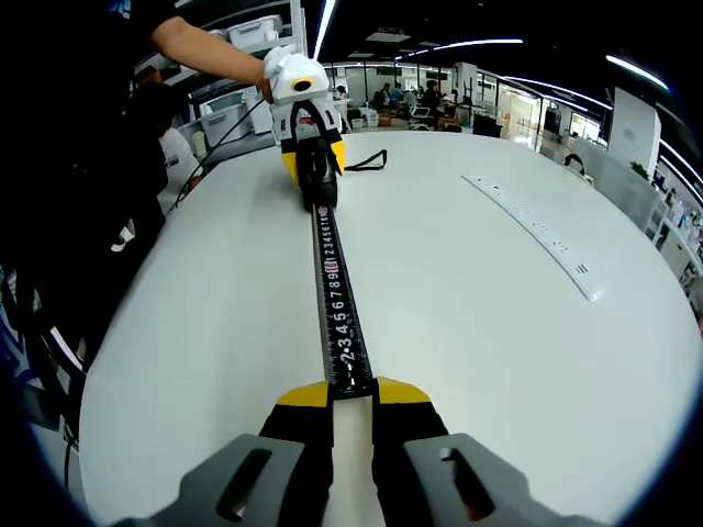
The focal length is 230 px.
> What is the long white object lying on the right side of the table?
It is a white power strip.
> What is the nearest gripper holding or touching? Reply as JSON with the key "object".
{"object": "end of a black measuring tape"}
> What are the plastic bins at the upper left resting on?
Metal shelves
> Between the spot at pixel 374,137 and the spot at pixel 232,156, how much farther out is the latter in centimeters?
~45.2 centimetres
> What is the depth value of the spot at pixel 472,97 in centimeters?
~369.7 centimetres
> camera to the power strip located at 534,232 distance pls
I need it in centimeters.
~23.0 centimetres
> What distance is the spot at pixel 246,107 from the camera at in centimeters?
~106.2 centimetres
